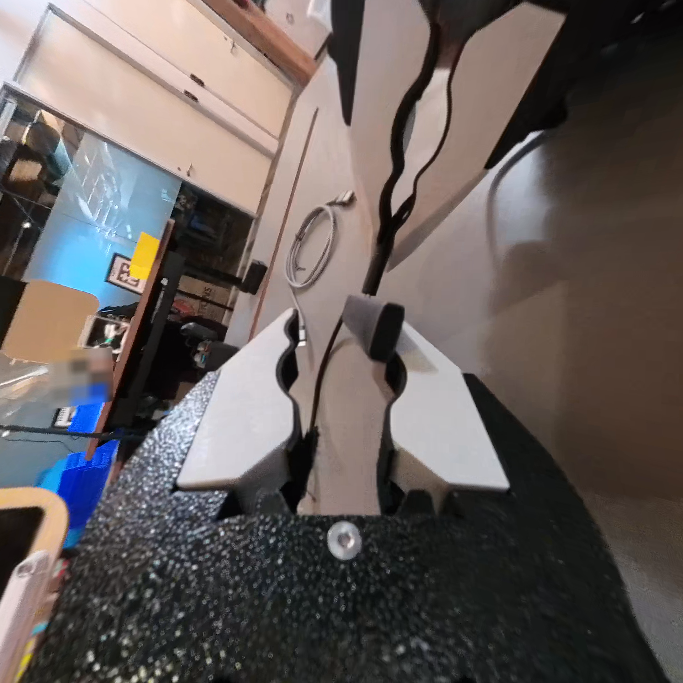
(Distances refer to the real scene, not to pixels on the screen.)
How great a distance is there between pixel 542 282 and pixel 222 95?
5.032 metres

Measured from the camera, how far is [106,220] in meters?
3.094

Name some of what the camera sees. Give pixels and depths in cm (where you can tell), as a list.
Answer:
- grey hub (369, 325): 10.2 cm
- silver braided cable (314, 251)
- grey table (554, 332): 12.7 cm
- small black box (255, 275): 50.0 cm
- black cable (377, 266)

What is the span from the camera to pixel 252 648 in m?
0.039

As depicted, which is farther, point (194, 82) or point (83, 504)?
point (194, 82)

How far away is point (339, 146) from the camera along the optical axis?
390 mm

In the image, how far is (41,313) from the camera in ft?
3.939

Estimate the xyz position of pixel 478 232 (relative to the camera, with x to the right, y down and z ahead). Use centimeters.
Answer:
(8.3, -6.6, 17.3)

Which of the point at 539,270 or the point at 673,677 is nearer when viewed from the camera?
the point at 673,677

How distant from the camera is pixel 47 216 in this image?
2.841 meters

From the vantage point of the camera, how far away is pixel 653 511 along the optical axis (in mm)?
91

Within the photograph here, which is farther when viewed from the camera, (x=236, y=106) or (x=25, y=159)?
(x=236, y=106)

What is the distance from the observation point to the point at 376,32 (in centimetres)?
10.1

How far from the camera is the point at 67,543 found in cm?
153.4

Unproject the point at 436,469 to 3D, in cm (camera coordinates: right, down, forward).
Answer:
(2.2, 2.9, 6.5)

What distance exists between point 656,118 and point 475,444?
0.526ft

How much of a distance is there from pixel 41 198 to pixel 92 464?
9.819 ft

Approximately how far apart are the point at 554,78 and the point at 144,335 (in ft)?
5.804
